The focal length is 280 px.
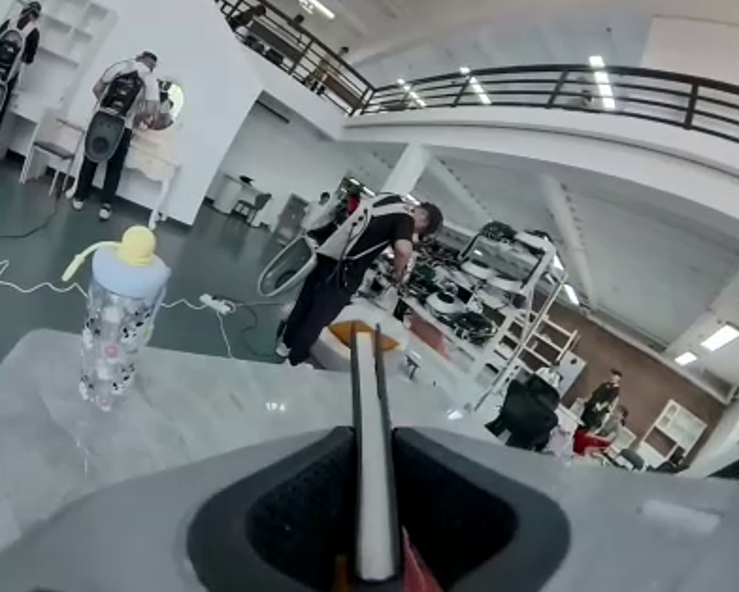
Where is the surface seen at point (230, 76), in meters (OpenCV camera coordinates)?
(-1.630, -2.559, 2.608)

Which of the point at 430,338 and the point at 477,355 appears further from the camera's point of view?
the point at 430,338

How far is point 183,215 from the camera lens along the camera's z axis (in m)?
3.165

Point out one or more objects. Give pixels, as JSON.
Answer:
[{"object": "book", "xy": [372, 436]}]

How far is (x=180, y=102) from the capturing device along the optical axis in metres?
2.478

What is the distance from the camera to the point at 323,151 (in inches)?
224.56

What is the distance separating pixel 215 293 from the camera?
233.3cm

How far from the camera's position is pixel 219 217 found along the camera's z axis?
482.3 centimetres

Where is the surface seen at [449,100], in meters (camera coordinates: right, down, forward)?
(1.166, -2.842, 3.544)

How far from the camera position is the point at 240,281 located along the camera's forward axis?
284.1 centimetres

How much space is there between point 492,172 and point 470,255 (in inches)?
69.70

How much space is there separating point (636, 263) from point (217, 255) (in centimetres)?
525.8

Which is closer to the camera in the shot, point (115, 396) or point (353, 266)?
point (115, 396)

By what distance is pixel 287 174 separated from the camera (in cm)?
560.0

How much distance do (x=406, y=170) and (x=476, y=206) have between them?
2281mm

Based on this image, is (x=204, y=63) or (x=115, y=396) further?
(x=204, y=63)

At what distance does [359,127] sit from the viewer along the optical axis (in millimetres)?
4437

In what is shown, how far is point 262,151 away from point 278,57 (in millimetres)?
1829
